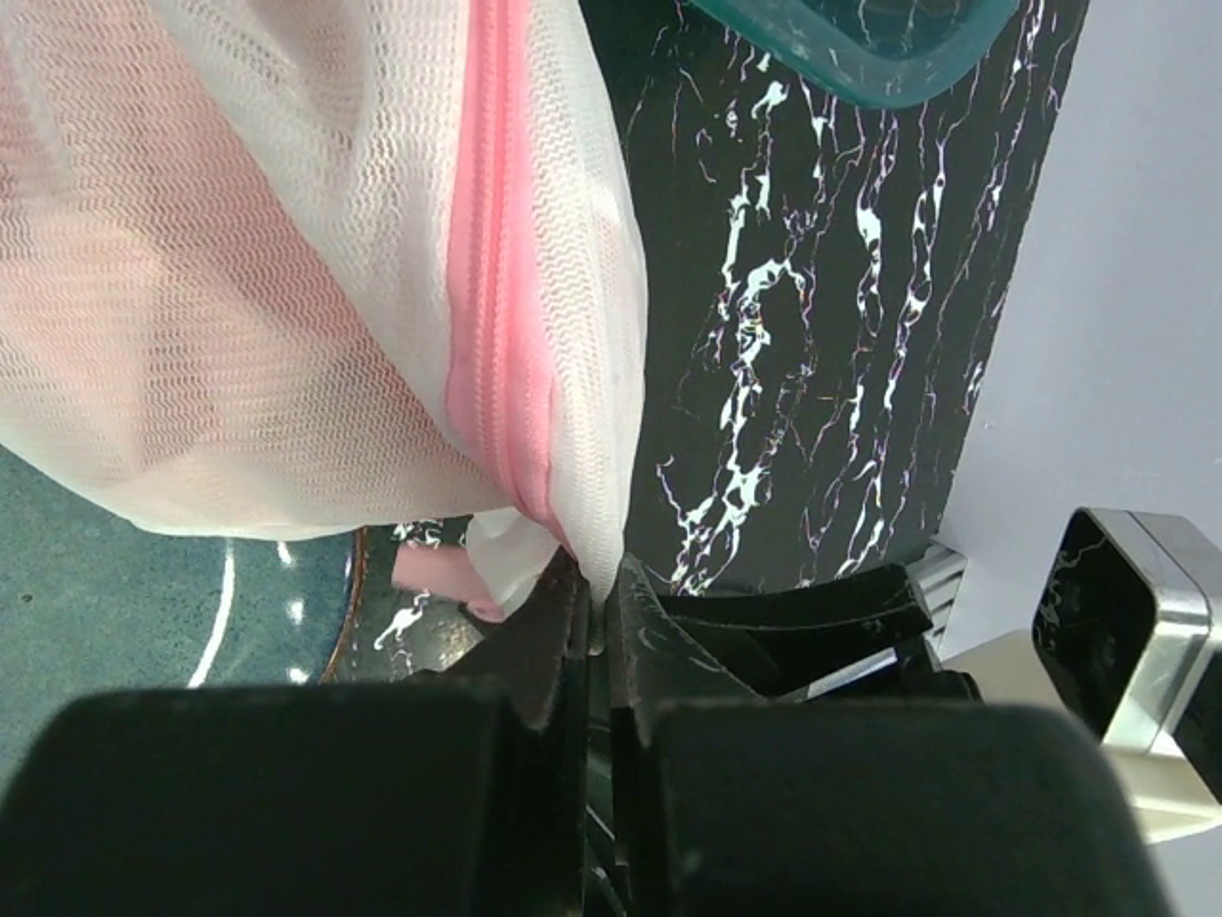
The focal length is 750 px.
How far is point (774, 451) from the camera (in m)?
0.411
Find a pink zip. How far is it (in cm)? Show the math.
Position in the image: (499, 386)
Opposite edges: (447, 270), (536, 267)
Size in pixels = √((536 - 447)² + (270 - 267)²) = 89 px
True size ≈ 1.4 cm
Distance = focal length · true size / size in pixels = 750 · 1.4 / 89 = 11.8 cm
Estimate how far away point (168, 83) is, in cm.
13.0
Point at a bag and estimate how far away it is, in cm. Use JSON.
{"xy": [226, 371], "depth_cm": 14.6}
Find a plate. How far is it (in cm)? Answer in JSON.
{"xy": [111, 606], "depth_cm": 21.9}
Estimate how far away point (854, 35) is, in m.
0.333
